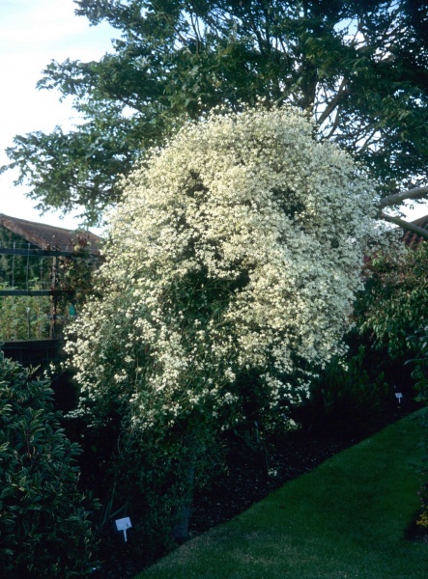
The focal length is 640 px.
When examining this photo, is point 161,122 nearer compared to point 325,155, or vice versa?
point 325,155

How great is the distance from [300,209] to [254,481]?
3.85 meters

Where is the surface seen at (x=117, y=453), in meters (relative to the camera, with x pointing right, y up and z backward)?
(-0.97, -1.65, -6.43)

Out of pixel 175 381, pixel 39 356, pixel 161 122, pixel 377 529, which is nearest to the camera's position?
pixel 175 381

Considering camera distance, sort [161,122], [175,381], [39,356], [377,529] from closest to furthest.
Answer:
[175,381], [377,529], [39,356], [161,122]

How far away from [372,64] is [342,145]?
285 cm

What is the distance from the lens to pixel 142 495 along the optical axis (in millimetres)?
6406

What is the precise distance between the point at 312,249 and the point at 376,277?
4266mm

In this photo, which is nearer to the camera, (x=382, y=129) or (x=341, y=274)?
(x=341, y=274)

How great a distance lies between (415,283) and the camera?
32.4 ft

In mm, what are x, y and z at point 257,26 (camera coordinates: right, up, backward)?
(1097, 6641, -16125)

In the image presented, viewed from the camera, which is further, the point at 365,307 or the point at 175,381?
the point at 365,307

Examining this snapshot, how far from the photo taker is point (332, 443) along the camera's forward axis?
34.2 ft

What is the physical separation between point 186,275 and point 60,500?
99.7 inches

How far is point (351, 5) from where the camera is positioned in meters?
15.4

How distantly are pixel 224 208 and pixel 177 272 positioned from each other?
0.78m

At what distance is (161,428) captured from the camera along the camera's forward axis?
19.2 ft

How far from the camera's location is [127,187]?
23.6 feet

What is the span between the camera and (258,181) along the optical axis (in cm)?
609

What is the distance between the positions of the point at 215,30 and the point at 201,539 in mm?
13523

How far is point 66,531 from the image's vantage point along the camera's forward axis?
4672 mm

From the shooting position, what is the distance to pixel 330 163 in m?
6.77

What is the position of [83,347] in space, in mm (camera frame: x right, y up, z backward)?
(-1337, -599, -6551)
